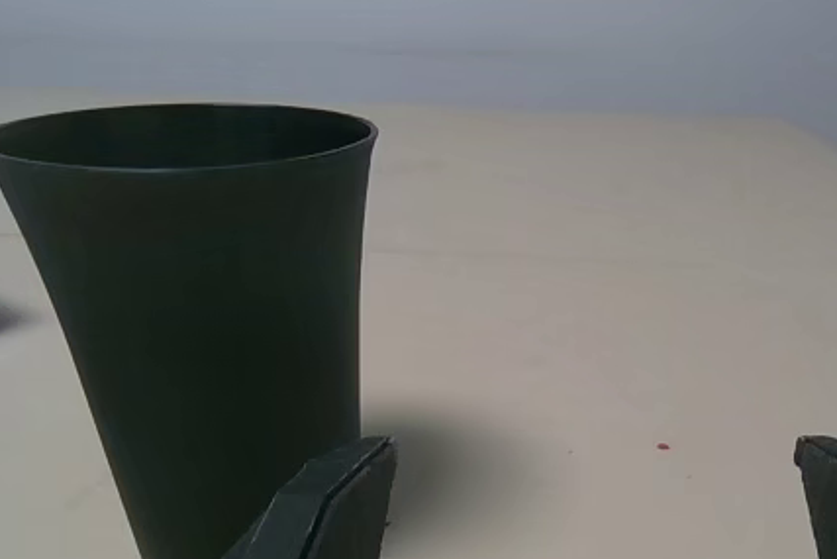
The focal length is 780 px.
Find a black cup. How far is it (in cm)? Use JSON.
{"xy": [195, 232], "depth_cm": 14.7}
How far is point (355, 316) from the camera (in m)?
0.199
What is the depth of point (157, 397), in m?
0.165
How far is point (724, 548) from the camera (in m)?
0.225
